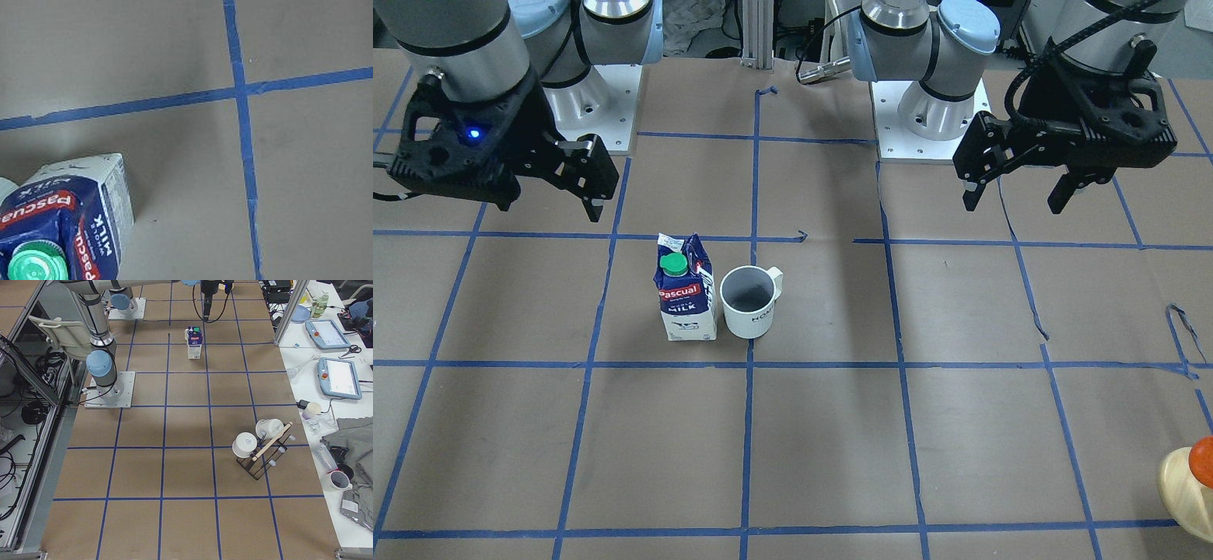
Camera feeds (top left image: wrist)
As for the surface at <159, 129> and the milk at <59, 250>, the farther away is the surface at <159, 129>.
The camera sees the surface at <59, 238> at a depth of 32 centimetres.
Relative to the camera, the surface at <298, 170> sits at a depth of 50 centimetres.
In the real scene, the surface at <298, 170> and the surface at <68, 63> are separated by 23 centimetres, point to point.
